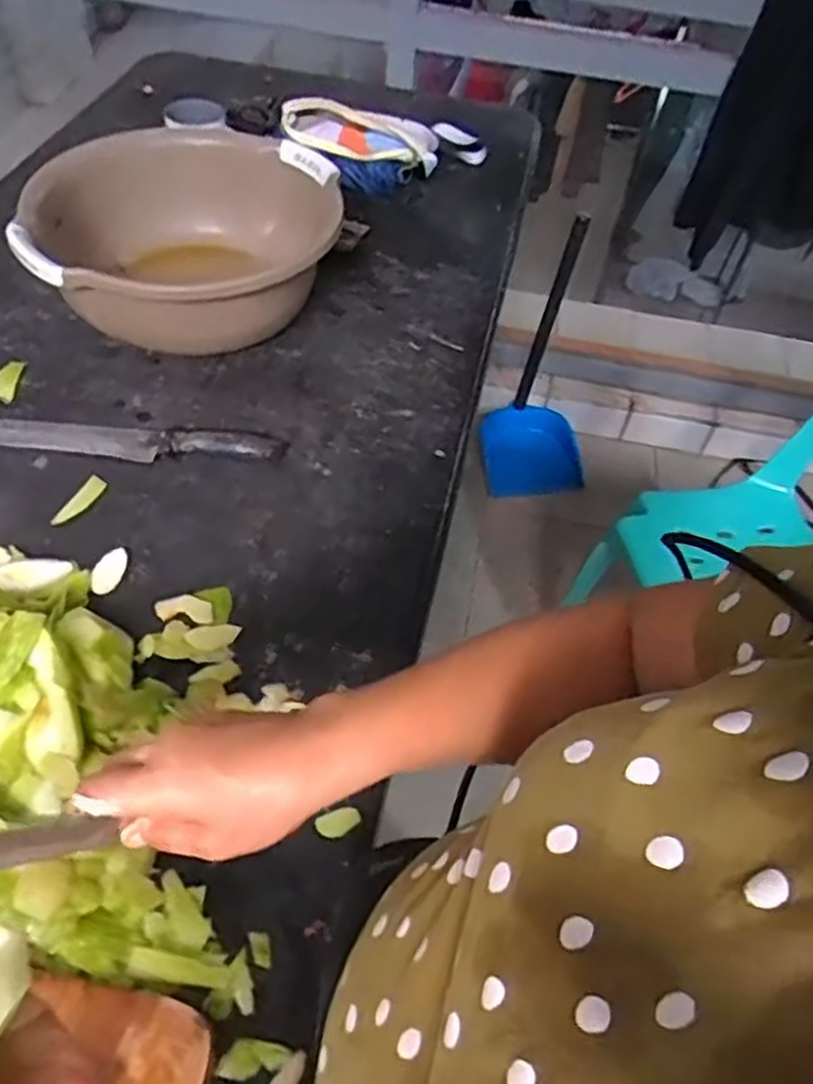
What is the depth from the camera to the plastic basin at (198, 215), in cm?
92.6
